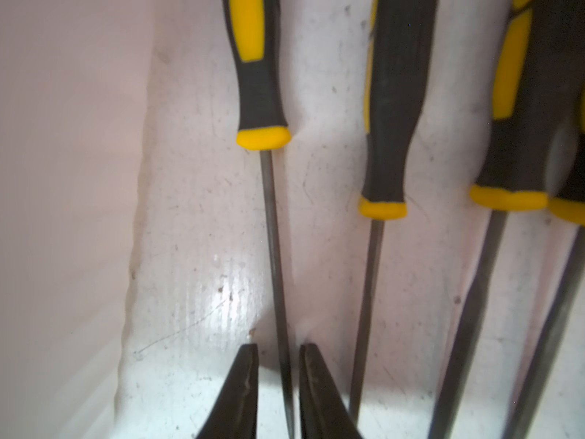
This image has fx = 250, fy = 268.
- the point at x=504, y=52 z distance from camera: 6.7 centimetres.
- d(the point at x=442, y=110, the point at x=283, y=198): 5.7 centimetres.
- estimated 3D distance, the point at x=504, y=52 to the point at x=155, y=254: 12.8 centimetres.
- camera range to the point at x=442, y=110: 7.9 centimetres.
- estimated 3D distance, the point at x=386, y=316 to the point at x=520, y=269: 4.6 centimetres.
